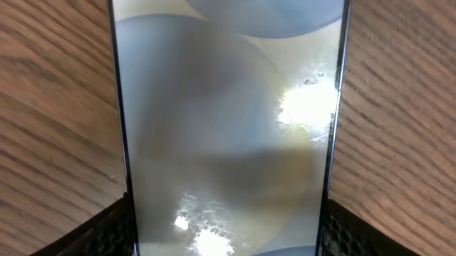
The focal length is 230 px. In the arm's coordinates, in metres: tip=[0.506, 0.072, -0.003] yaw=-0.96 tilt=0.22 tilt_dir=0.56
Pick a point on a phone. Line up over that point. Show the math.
Phone: pixel (229, 65)
Spot straight below the gripper: (226, 210)
Gap right in the picture ≈ 0.000 m
Gap up in the picture ≈ 0.057 m
Picture right, in the arm's axes = (cos(yaw), sin(yaw)) = (cos(-0.96), sin(-0.96)) = (0.574, -0.819)
Picture up, in the arm's axes = (-sin(yaw), cos(yaw)) = (0.819, 0.574)
Move = gap right × picture right + gap up × picture up = 0.000 × (0.574, -0.819) + 0.057 × (0.819, 0.574) = (0.047, 0.033) m
New position = tip + move = (0.506, 0.072) + (0.047, 0.033) = (0.553, 0.105) m
Distance to move = √(0.047² + 0.033²) = 0.057 m
Already lined up (within 0.02 m)? 0.057 ≥ 0.02, so no
